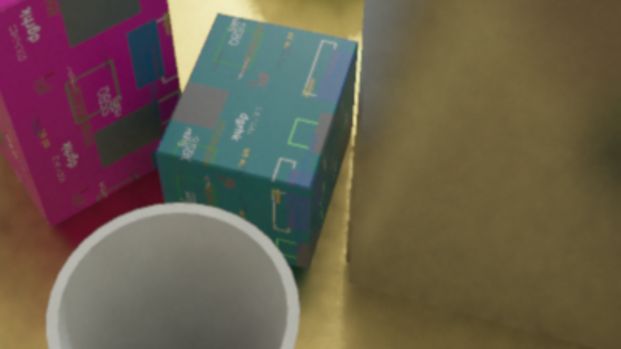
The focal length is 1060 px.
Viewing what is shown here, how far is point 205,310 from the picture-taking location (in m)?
0.34

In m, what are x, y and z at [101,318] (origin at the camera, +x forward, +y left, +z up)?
(0.313, 0.062, -0.043)

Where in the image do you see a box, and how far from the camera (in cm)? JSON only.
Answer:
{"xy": [52, 16], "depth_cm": 33.3}

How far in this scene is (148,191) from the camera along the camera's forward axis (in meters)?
0.43

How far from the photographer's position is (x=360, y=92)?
1.058 ft

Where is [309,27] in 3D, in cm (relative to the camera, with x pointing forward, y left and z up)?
(47.7, 0.0, 6.6)

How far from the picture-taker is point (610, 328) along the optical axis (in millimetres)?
378

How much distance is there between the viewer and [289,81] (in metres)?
0.39

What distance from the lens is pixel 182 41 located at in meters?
0.47

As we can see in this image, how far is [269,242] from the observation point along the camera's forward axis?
0.29 m

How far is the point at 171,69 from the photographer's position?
39.2 centimetres
